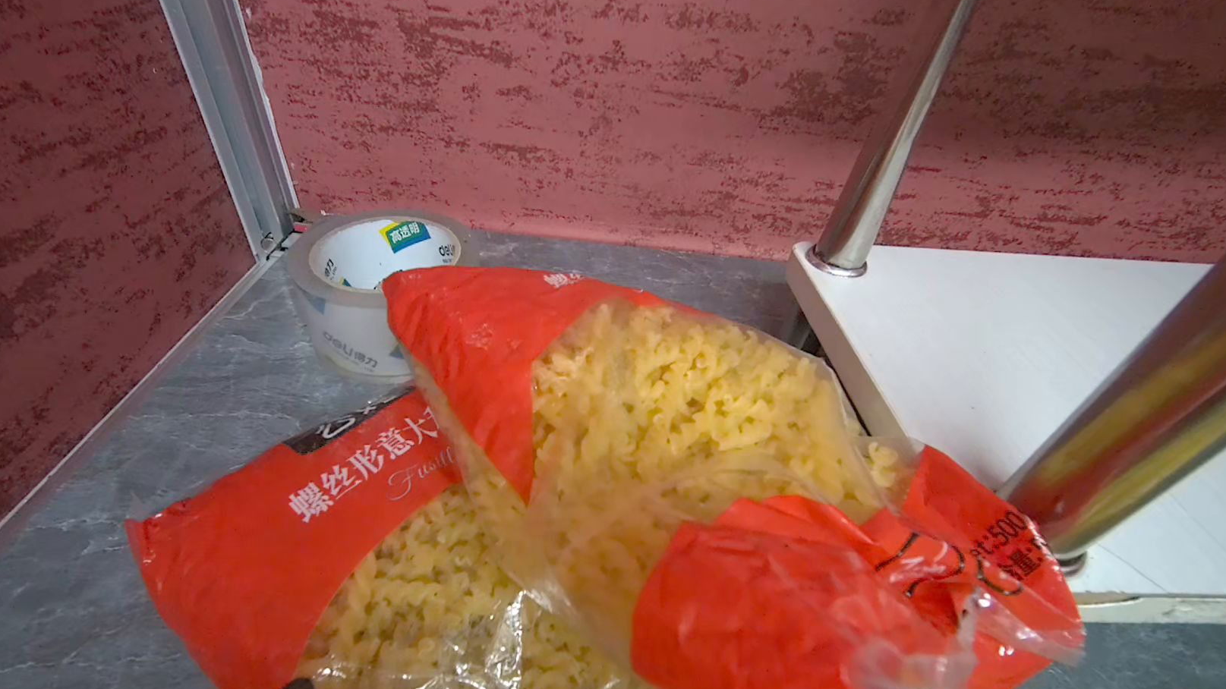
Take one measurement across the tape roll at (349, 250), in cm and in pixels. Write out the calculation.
Physical span ~ 10.2 cm
Opposite edges: (323, 358), (408, 210)
Span in pixels = sqrt((408 - 323)**2 + (358 - 210)**2) = 171 px
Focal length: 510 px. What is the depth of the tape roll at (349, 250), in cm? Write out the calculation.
Depth = focal length * physical span / span in pixels = 510 * 10.2 / 171 = 30.4 cm
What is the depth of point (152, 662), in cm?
17.9
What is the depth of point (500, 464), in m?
0.15
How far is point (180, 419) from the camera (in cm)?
25.9
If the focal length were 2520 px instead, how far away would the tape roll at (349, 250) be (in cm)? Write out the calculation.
Depth = focal length * physical span / span in pixels = 2520 * 10.2 / 171 = 150.3 cm
